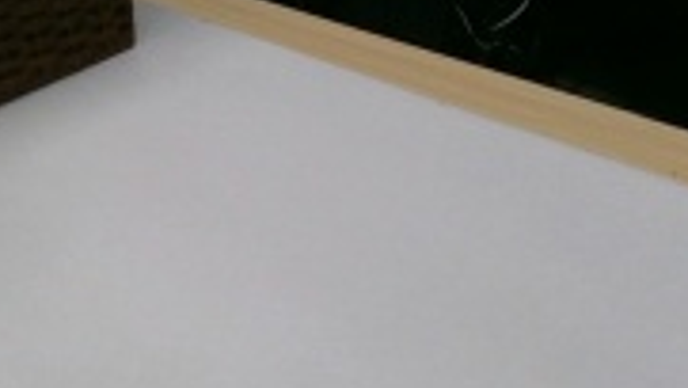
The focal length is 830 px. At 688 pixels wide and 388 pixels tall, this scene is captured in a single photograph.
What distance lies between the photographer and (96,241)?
39.1 cm

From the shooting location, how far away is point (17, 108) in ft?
1.613

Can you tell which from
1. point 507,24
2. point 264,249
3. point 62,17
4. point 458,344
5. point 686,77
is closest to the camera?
point 458,344

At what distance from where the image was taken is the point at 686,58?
5.191ft

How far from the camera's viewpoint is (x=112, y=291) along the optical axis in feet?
1.192

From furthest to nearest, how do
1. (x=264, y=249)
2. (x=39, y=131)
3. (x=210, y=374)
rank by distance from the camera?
(x=39, y=131), (x=264, y=249), (x=210, y=374)

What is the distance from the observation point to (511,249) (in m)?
0.404

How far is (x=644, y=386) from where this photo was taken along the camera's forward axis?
0.338 metres

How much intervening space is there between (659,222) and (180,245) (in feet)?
0.762

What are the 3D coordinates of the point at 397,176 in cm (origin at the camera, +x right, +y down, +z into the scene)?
(2.7, -1.0, 44.9)

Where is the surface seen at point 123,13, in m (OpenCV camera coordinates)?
(-0.152, -0.124, 0.548)

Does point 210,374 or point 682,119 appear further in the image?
point 682,119

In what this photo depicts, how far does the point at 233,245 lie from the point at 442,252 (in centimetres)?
9.8

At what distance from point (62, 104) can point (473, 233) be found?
10.32 inches

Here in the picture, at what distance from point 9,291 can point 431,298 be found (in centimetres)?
18.7

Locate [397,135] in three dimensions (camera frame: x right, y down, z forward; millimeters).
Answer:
(29, -34, 483)

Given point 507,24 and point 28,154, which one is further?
point 507,24

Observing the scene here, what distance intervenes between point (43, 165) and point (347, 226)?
173 mm

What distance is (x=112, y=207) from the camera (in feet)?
1.359

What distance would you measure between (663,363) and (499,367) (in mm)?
64

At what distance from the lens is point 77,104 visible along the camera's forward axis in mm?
498

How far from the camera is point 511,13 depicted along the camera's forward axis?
1.824 meters
